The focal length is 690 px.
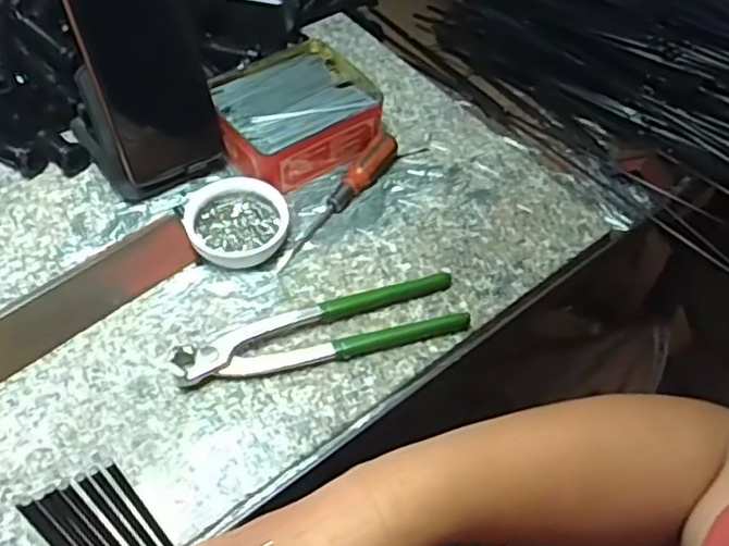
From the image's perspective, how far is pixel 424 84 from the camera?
0.65m

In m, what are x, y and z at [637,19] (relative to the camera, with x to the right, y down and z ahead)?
(0.265, -0.247, 0.672)

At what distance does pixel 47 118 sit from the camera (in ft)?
1.87

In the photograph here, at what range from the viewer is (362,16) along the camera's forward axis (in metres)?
0.73

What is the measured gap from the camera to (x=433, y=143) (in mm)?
606

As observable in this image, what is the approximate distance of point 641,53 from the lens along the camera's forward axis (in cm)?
65.7

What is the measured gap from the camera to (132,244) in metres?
0.50

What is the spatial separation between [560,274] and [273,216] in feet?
0.74

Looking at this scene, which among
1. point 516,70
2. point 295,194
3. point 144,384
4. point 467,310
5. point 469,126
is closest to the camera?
point 144,384

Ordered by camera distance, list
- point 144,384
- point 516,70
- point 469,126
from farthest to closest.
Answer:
point 516,70, point 469,126, point 144,384

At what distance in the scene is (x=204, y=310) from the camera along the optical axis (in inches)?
19.08

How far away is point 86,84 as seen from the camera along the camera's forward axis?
48.5 centimetres

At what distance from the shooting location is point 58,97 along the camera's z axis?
57.0 cm

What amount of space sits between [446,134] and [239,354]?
279 millimetres

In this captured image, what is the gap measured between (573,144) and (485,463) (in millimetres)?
402

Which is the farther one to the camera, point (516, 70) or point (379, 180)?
point (516, 70)

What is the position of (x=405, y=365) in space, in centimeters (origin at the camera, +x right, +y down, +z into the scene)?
(2.8, 6.3, 46.9)

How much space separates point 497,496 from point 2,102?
476 mm

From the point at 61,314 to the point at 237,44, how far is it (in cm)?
28.2

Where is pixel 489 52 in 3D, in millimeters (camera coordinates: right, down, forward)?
(128, -227, 711)

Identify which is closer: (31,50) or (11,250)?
(11,250)

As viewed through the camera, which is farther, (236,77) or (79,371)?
(236,77)

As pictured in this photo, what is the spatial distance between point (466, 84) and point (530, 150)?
0.10 meters
